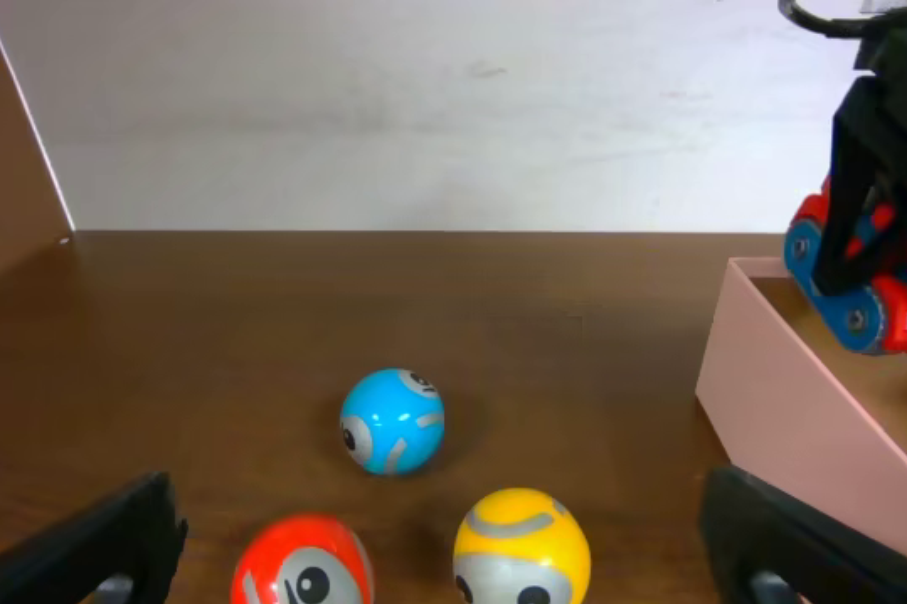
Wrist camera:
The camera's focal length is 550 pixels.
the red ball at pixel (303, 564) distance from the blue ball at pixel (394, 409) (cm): 10
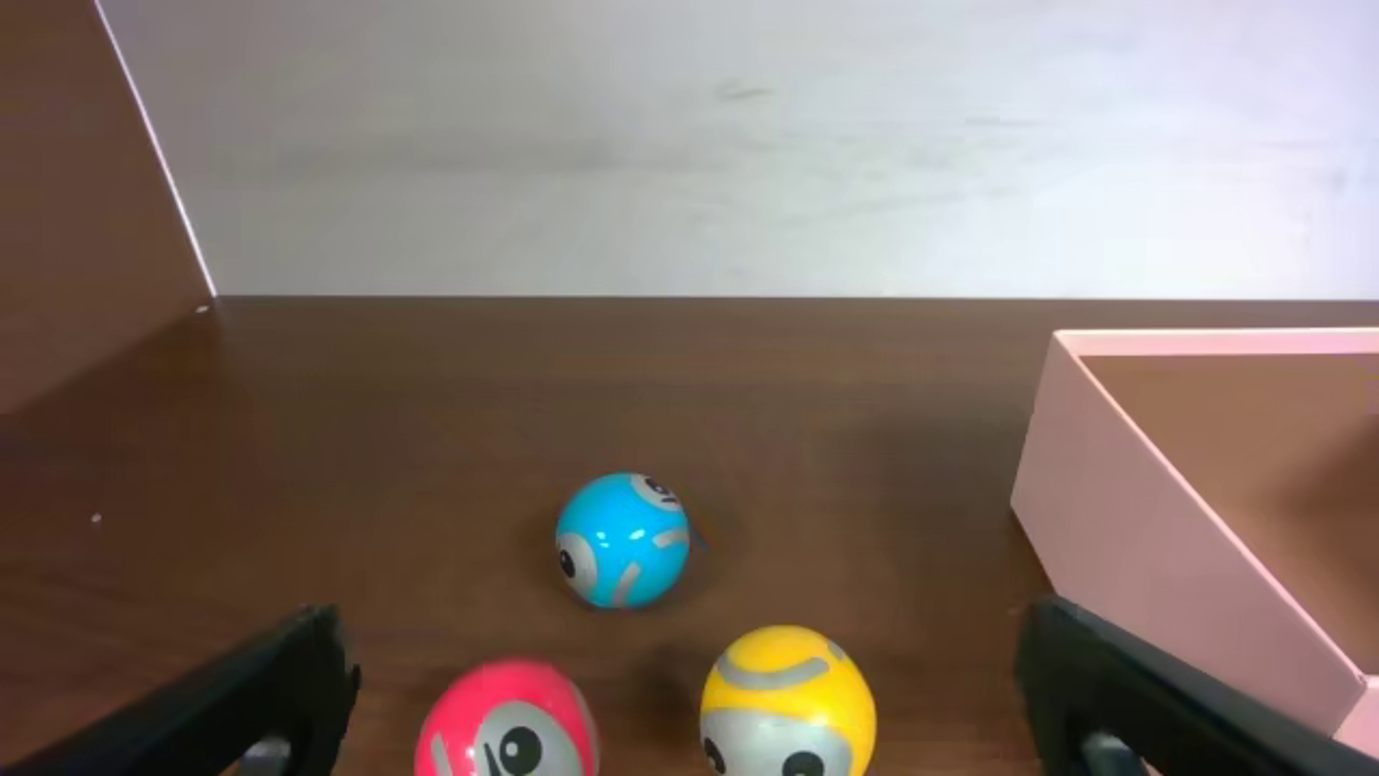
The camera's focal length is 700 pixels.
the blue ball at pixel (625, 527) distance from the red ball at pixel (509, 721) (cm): 10
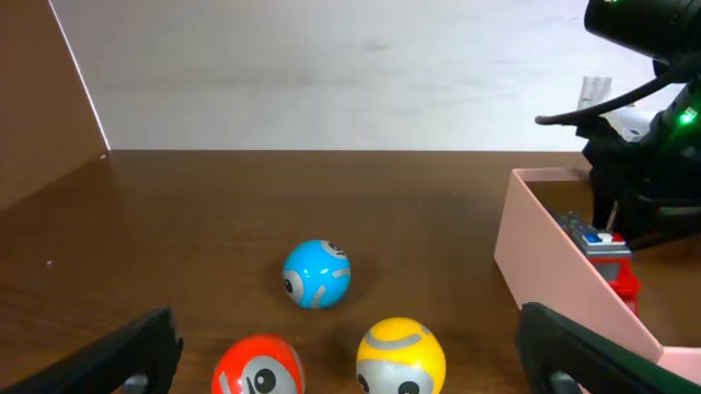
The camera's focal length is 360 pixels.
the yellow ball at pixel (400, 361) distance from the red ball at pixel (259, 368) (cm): 8
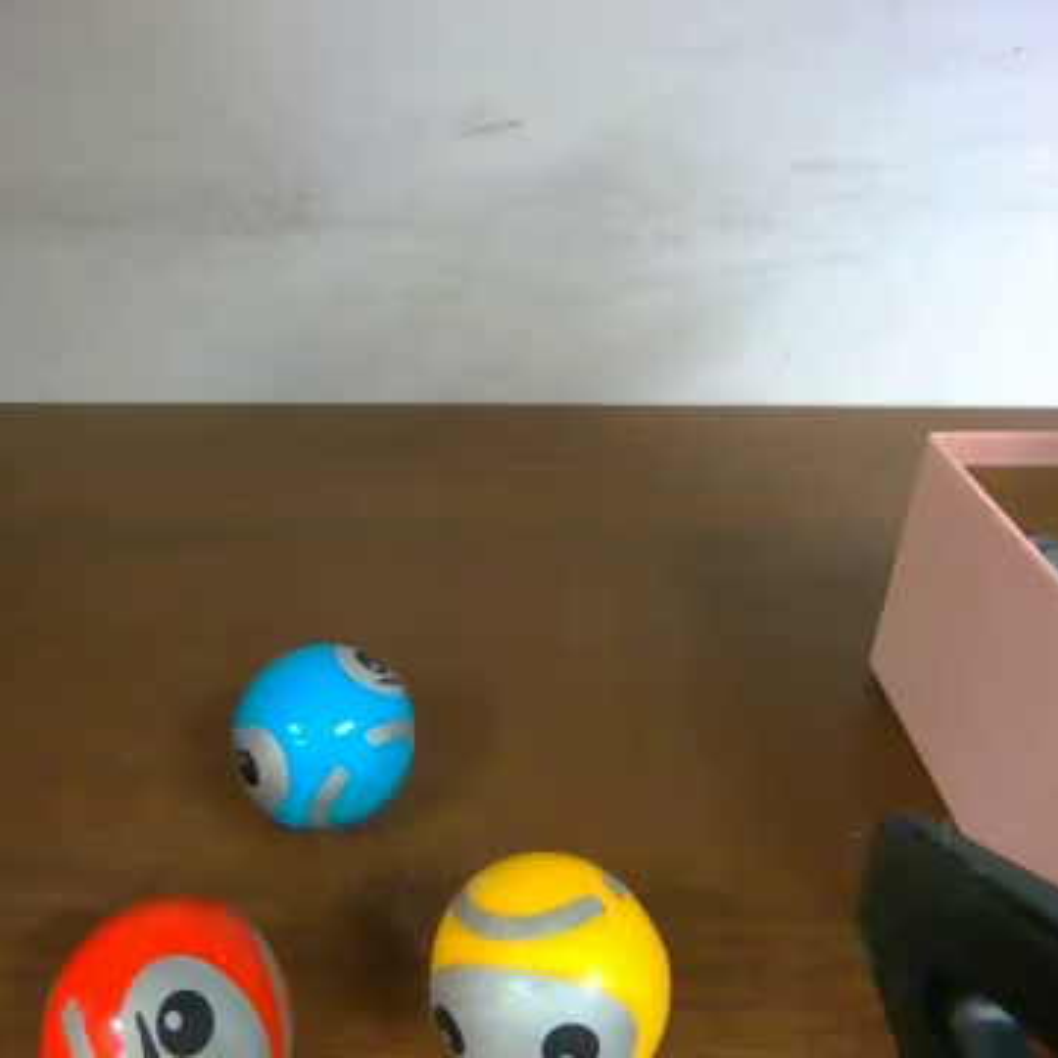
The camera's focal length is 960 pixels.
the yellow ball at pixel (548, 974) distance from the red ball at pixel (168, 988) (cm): 8
